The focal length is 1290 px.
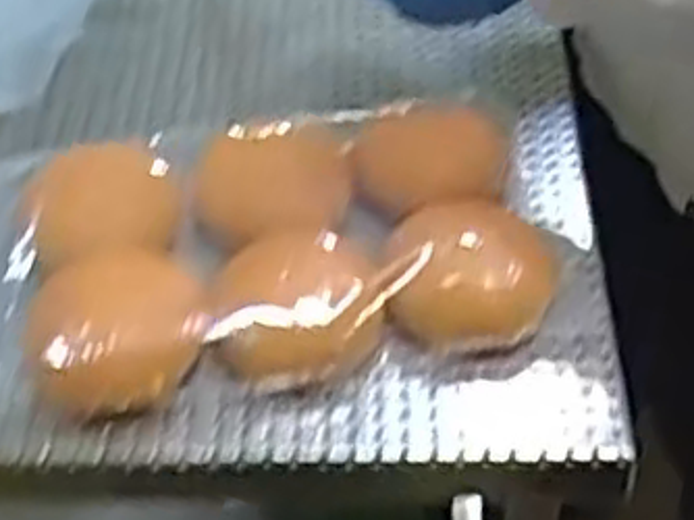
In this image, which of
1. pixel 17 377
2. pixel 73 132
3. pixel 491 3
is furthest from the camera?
pixel 73 132

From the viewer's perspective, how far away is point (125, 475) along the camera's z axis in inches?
27.10

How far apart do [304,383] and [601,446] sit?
0.523 ft

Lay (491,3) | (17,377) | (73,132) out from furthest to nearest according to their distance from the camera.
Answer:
(73,132)
(491,3)
(17,377)

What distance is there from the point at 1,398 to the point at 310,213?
210 millimetres

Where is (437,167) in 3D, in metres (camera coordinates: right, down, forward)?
(0.054, -0.055, 0.770)

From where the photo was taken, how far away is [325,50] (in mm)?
944

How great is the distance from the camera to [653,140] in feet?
2.73

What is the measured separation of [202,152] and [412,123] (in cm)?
12.7

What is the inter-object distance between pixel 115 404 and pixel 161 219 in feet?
0.39

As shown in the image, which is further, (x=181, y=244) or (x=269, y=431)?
(x=181, y=244)

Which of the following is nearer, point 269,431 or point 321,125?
point 269,431

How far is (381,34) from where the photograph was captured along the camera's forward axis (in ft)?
3.03

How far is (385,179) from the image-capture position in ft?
2.53

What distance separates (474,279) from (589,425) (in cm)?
9.9

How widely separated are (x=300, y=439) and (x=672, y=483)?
0.78m

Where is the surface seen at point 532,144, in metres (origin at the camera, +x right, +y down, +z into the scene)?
(0.123, -0.076, 0.844)

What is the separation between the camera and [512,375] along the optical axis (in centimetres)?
70.2

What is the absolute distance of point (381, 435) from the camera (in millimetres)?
686

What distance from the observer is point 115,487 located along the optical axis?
0.70m

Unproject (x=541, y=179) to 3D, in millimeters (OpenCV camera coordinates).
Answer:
(124, -51, 823)

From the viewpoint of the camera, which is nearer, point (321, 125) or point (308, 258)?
point (308, 258)

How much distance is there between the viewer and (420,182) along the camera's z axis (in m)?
0.77
